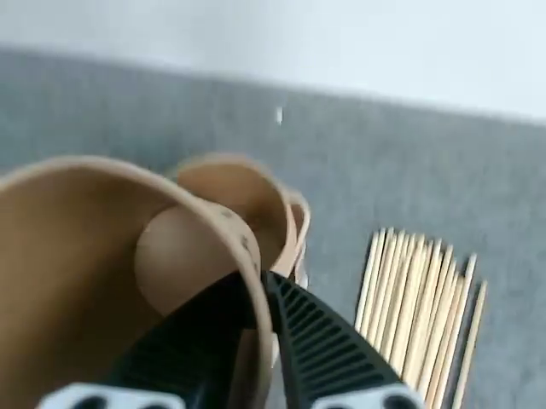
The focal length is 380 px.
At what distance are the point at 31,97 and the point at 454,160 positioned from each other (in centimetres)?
51.0

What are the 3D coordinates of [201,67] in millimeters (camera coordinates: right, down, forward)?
(-100, -169, 474)

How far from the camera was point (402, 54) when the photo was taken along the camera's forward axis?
388mm

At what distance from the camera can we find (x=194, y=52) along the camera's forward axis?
0.455m

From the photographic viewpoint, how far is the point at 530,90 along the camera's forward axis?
0.388m

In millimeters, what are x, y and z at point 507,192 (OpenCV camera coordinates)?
(223, -13, 385)

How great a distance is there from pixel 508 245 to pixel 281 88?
29.5 cm

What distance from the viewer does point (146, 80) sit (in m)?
0.484

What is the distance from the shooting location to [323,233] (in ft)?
1.241

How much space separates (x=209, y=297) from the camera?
11.1cm

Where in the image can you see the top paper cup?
[127, 256]

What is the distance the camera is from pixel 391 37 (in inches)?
14.66

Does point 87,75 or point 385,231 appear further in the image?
point 87,75

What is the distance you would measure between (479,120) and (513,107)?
0.034 meters

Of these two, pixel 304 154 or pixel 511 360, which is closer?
pixel 511 360

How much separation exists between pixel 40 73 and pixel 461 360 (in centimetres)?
58.3

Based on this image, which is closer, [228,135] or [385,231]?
[385,231]

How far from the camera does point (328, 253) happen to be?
1.211 ft
